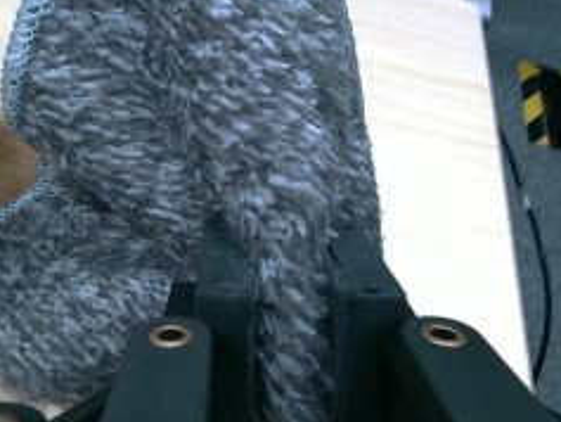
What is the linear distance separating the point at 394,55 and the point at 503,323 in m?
0.21

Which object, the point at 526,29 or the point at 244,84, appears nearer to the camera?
the point at 244,84

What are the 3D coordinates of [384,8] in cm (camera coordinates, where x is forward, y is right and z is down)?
(41.6, 8.1, -15.9)

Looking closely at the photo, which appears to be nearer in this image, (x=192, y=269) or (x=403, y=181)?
(x=192, y=269)

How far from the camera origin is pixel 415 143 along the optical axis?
32.6 centimetres

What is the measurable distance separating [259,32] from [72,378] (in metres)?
0.07

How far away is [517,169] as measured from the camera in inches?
51.45

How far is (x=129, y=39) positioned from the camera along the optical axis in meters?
0.10

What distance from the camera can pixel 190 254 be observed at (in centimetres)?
9.9

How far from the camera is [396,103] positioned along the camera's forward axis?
0.35 metres

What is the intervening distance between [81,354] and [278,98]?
6.0 centimetres

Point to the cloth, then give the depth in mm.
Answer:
(207,114), 92 mm

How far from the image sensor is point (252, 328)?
3.12 inches

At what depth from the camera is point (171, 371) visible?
0.204 feet

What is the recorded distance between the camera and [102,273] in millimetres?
101

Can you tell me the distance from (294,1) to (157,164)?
3.9 cm

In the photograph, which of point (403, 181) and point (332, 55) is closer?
point (332, 55)

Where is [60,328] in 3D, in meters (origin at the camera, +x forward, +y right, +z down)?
(0.097, -0.043, 0.023)
